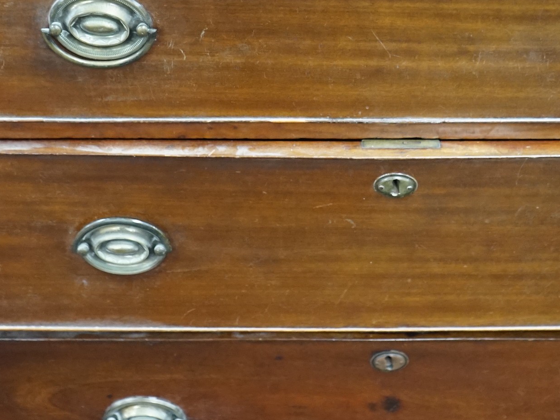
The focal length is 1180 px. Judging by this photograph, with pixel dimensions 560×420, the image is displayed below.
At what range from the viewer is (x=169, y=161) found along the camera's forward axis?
0.92m

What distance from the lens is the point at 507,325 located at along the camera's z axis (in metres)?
1.03

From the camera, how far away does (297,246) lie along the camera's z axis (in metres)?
0.98

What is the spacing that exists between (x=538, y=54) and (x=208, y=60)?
0.24 meters

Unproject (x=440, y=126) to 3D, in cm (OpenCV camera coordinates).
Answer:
(12, -6, 90)

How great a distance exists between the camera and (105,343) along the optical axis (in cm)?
106

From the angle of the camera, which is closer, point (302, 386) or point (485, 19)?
point (485, 19)

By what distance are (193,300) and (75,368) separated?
0.14 metres

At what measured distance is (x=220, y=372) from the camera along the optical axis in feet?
3.54

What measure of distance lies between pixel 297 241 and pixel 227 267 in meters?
0.07

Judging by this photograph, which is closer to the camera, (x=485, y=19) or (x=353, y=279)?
(x=485, y=19)

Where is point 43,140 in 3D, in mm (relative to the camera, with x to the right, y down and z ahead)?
(-183, -54, 924)

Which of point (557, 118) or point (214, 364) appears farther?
point (214, 364)

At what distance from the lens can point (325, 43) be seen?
2.81 feet

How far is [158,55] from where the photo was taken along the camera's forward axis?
869 millimetres

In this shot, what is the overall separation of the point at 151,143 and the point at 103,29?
0.11 metres

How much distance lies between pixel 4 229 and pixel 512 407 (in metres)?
0.49

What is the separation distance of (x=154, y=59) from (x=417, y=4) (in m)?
0.20

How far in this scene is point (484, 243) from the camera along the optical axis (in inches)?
38.2

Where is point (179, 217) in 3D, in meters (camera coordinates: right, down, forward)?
(-0.08, 0.01, 0.96)

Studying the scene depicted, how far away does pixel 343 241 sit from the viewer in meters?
0.97
